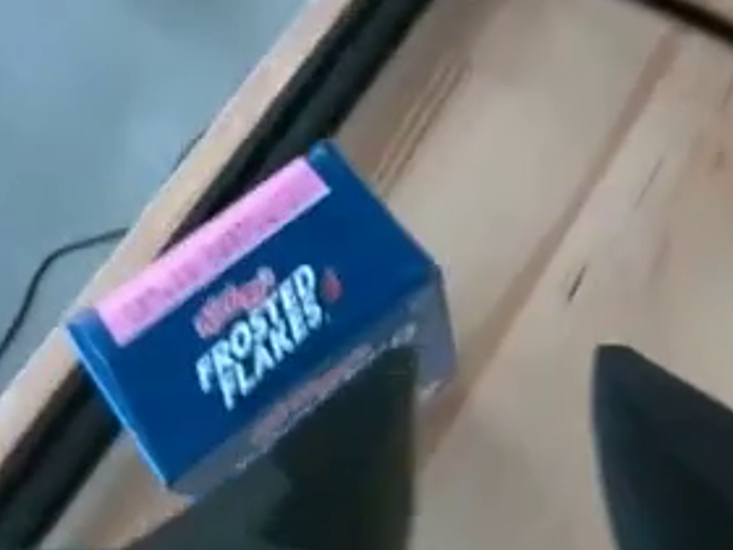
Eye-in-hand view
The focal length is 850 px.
What distance separates the surface at column 273, row 354 from the camera in centimeters? Use a full sentence.
Answer: The camera is separated from the surface at column 273, row 354 by 18.9 cm.
Distance to the surface at column 137, row 459 exceeds distance to the surface at column 244, row 527 by how much in centimeters? Use a full sentence.
Answer: With the surface at column 244, row 527 set to zero depth, the surface at column 137, row 459 sits at 23.7 cm.
What's nearer the camera in this picture, the surface at column 574, row 417 or the surface at column 51, row 174? Use a full sentence.
Answer: When the surface at column 574, row 417 and the surface at column 51, row 174 are compared by distance to the camera, the closer is the surface at column 574, row 417.
What depth does the camera see the surface at column 82, row 155 at in centimeters? Use a full sentence.
Answer: The range from the camera to the surface at column 82, row 155 is 141.1 cm.
